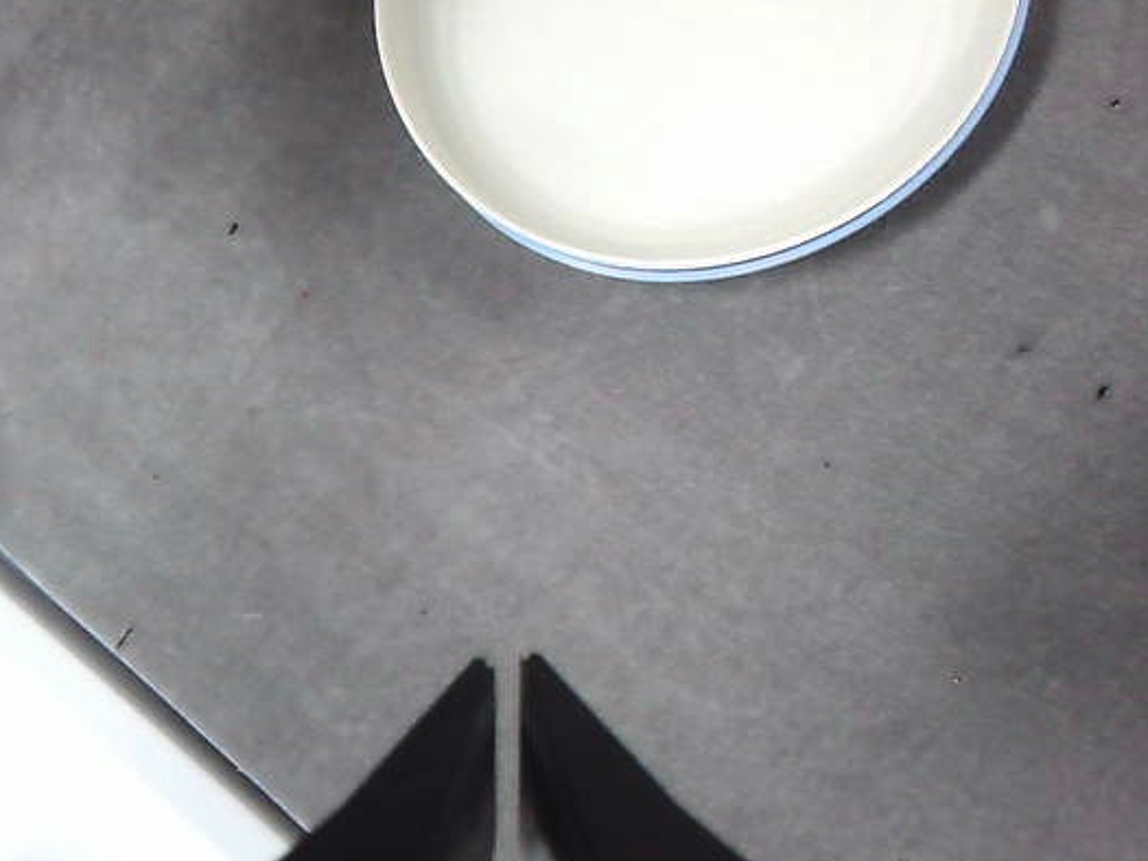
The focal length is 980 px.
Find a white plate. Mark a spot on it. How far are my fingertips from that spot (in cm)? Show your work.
Where the fingertips would meet: at (510, 690), depth ≈ 12.3 cm
White plate: at (705, 86), depth ≈ 33.3 cm
Forward = object depth − fingertip depth = 33.3 − 12.3 = 21.0 cm
Right of the fingertips ≈ 6.7 cm
Down from the fingertips ≈ -15.4 cm
Distance = √(forward² + right² + down²) = √(21.0² + 6.7² + (-15.4)²) = 26.9 cm
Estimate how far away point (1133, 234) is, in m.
0.292
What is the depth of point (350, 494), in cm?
34.5
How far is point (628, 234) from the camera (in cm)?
32.2
